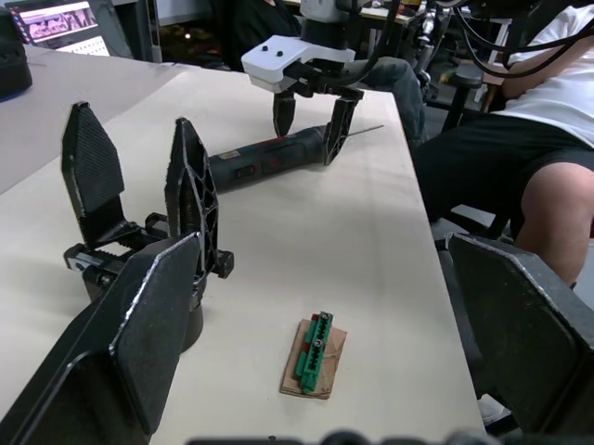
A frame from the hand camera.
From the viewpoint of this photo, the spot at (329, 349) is 23 cm away.
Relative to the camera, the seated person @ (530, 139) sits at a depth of 92 cm.
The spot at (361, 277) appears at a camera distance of 28 cm.
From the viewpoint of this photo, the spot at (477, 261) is 9 cm away.
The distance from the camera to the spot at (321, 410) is 20 cm.
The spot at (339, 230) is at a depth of 33 cm.
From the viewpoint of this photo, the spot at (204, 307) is 25 cm away.
